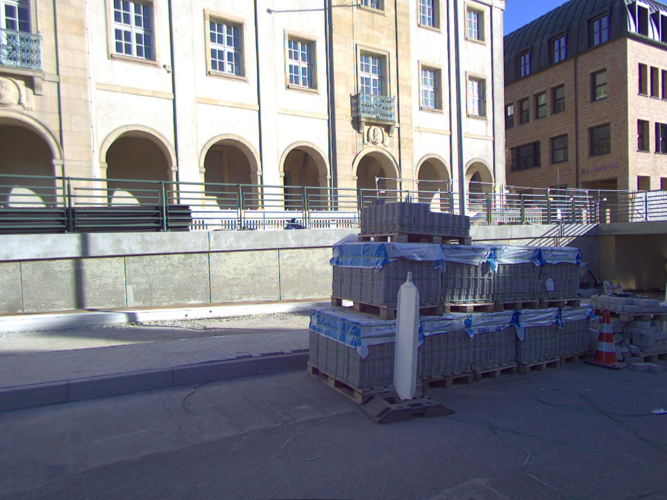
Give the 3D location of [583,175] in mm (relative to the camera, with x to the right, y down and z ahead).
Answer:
(18605, -5340, 31578)

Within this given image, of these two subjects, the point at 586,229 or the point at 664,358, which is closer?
the point at 664,358

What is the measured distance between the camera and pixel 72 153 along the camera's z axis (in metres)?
12.8

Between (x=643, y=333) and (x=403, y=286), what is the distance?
455 cm

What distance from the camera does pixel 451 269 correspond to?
4.98 m

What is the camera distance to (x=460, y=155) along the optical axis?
8407 millimetres

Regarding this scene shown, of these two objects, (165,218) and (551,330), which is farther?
(165,218)

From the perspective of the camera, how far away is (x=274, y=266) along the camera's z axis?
11.5m

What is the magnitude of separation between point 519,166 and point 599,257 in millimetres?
19008

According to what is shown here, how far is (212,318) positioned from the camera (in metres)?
9.57

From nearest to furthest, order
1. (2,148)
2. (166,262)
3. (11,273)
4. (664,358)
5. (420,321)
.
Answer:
(420,321)
(664,358)
(11,273)
(166,262)
(2,148)

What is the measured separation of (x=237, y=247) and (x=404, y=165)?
11.8 meters

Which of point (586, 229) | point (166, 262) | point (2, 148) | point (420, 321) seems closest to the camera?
point (420, 321)

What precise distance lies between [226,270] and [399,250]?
7270 mm

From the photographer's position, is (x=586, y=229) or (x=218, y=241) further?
(x=586, y=229)

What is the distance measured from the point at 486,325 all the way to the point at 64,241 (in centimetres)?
855

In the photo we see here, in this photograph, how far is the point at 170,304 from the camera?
31.4 ft

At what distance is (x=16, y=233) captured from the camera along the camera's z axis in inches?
322

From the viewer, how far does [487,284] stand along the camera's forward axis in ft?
17.2

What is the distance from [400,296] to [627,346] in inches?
168

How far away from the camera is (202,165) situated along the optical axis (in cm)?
1816

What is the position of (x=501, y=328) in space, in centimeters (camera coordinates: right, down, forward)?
(211, 96, 528)

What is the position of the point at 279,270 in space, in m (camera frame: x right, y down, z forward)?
(-1.54, 0.57, 11.59)
